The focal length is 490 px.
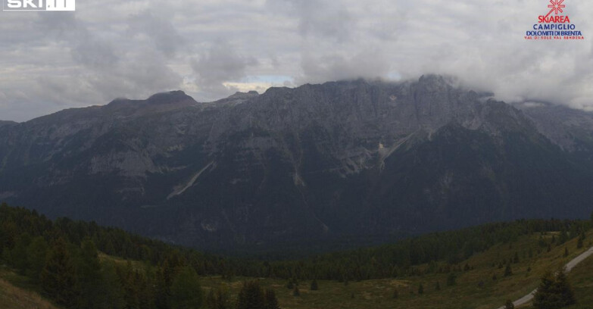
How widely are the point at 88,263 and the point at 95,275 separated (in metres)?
2.24

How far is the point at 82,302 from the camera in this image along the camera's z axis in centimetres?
7306

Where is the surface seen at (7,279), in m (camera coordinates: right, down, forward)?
(-44.59, 19.25, 76.31)

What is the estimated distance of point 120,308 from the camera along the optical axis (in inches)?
2963

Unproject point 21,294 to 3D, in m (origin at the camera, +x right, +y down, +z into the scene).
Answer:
(-34.67, 17.72, 62.28)

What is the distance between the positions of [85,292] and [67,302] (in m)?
2.62

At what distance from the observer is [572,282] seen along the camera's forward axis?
76688mm

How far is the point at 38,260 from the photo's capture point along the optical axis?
79.8 meters

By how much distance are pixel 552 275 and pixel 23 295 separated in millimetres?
69584

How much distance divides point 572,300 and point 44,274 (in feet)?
243

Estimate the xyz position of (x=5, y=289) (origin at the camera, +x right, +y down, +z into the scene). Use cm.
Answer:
(-3616, 1681, 6141)

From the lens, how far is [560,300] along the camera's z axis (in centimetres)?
6488

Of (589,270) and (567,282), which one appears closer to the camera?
(567,282)

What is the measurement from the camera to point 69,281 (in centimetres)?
7281

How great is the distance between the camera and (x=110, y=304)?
2933 inches

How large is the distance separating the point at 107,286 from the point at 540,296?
61.5m

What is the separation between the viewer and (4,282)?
6788 cm

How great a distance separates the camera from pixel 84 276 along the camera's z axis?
74.4 m

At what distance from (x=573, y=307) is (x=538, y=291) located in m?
4.78
